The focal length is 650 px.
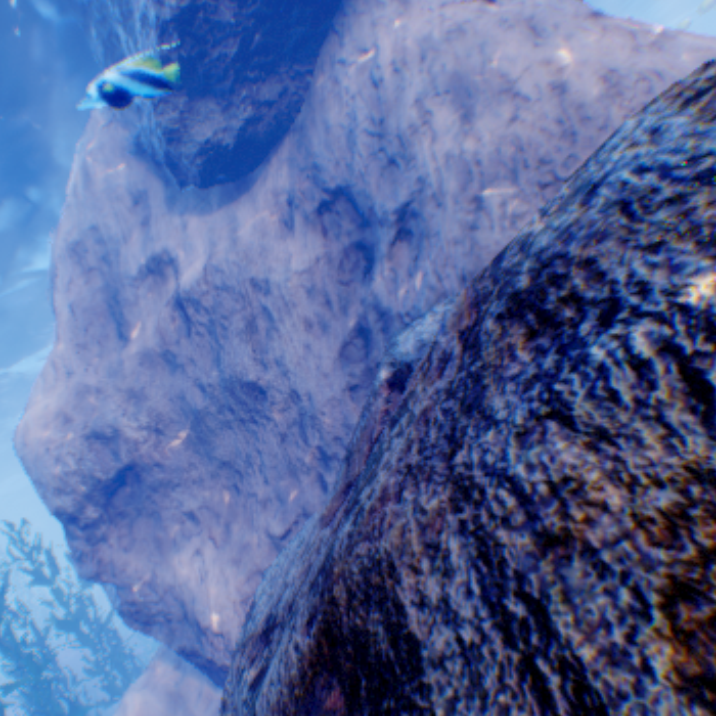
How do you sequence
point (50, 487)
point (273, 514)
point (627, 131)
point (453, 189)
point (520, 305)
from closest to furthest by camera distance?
point (520, 305) < point (627, 131) < point (453, 189) < point (273, 514) < point (50, 487)

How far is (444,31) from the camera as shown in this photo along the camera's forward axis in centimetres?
667

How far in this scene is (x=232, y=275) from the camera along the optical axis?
318 inches

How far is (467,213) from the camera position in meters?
5.80

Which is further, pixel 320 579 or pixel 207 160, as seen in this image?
pixel 207 160

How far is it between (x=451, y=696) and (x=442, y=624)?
0.16 meters

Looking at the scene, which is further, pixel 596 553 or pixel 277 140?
pixel 277 140

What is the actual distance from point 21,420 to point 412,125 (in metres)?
6.66

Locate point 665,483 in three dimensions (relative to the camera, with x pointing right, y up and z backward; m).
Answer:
(0.51, -0.22, -1.21)

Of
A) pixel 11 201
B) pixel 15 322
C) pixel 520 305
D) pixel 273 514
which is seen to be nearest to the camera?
pixel 520 305

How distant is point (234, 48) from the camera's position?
7497 millimetres

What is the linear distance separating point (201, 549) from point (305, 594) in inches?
232

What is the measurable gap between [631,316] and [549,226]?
0.76m

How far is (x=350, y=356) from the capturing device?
23.3 feet

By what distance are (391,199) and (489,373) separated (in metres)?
5.17

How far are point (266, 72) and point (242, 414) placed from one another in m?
4.02

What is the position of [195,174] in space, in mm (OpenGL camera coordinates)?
(-2105, 2293, -8250)

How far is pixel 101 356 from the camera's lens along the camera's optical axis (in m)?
9.05

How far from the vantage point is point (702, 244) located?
146cm

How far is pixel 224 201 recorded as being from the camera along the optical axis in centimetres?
863

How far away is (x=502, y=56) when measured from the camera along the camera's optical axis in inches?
248

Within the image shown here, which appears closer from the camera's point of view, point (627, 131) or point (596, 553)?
point (596, 553)

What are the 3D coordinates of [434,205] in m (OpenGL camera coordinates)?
(0.62, 1.33, -6.16)
